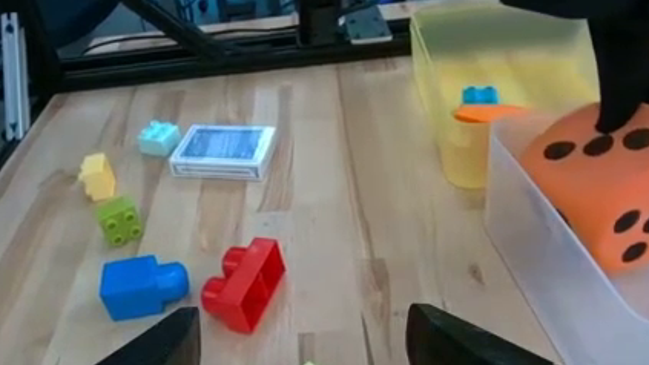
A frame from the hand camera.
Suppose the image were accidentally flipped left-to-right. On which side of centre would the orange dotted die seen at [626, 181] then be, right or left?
Left

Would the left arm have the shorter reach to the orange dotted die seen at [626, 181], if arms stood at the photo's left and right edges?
No

